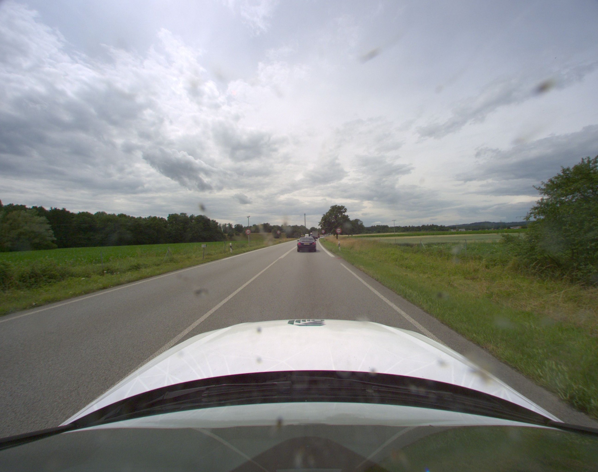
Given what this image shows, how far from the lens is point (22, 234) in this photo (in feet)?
257

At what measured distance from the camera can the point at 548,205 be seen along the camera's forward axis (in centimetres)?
759

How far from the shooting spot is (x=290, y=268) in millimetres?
10462

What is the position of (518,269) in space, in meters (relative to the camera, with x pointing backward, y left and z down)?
(-9.35, -8.99, 1.44)

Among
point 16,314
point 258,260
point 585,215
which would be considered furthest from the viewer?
point 258,260

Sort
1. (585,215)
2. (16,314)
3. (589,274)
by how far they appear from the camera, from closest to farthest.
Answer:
(16,314) → (585,215) → (589,274)

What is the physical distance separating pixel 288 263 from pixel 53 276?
409 inches

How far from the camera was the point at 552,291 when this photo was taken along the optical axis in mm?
6347

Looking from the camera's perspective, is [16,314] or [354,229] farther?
[354,229]

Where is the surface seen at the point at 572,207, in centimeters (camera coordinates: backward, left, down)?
(-646, -779, -77)

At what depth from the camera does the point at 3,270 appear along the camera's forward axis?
26.9 ft

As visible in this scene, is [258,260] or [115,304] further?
[258,260]

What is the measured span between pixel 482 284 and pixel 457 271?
252 cm

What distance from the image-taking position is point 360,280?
24.1 feet

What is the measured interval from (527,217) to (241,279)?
10295mm

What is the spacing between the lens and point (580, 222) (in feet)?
21.0

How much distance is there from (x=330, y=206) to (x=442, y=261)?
2525 inches

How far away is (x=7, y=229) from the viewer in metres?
76.3

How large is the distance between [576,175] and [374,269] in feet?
22.5

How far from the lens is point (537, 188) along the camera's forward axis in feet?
27.1

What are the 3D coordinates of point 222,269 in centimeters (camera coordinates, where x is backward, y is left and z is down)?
(-1021, 369, 159)

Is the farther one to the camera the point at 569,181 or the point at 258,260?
the point at 258,260

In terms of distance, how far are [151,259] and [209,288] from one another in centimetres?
1575
